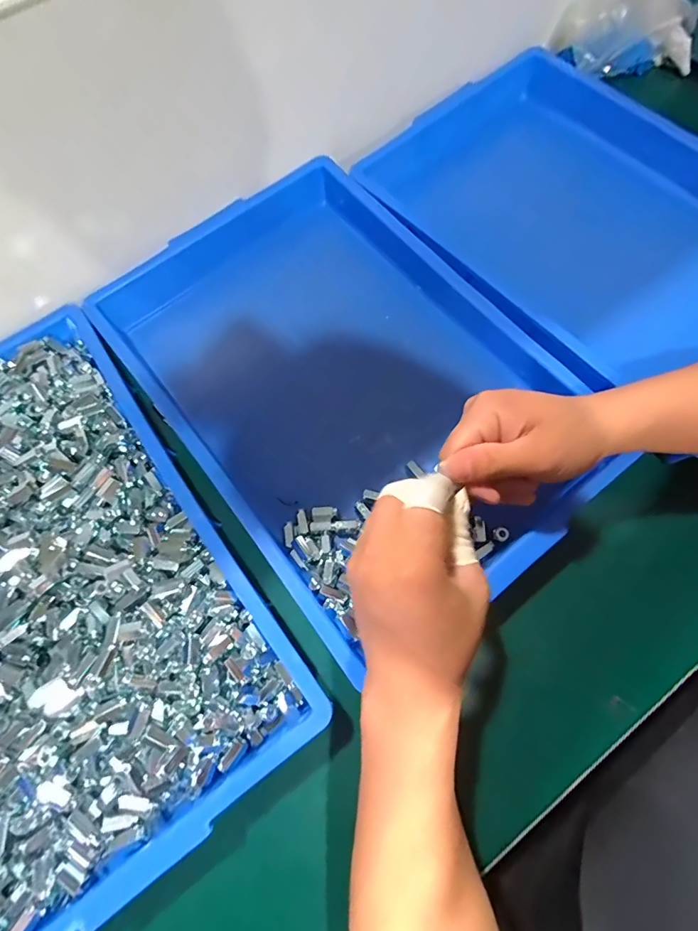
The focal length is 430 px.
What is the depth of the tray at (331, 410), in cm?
39.4
